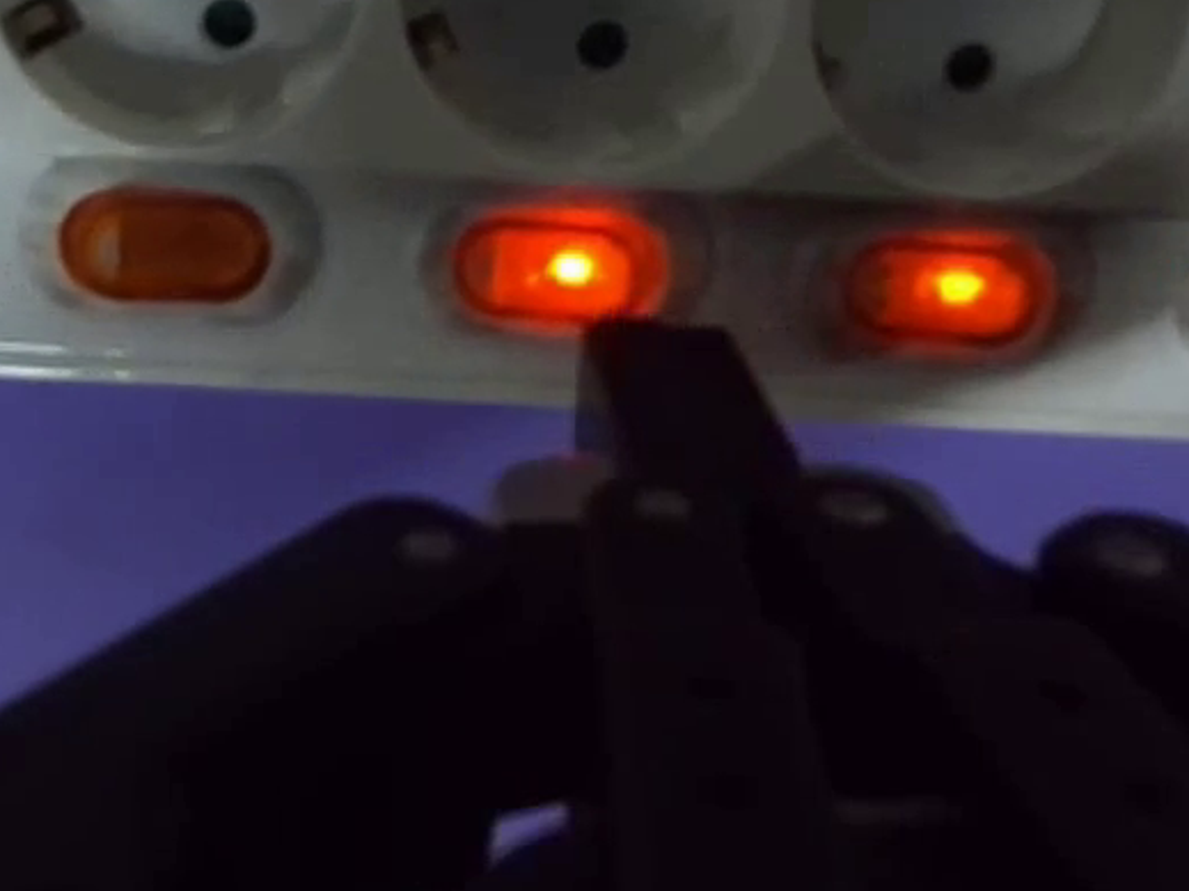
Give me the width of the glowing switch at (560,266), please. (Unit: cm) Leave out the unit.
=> 1.3
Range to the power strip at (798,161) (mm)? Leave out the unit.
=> 176
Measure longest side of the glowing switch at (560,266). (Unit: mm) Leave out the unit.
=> 23
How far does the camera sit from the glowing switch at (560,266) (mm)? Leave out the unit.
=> 178
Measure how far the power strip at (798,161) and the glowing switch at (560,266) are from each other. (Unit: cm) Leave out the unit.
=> 2.7
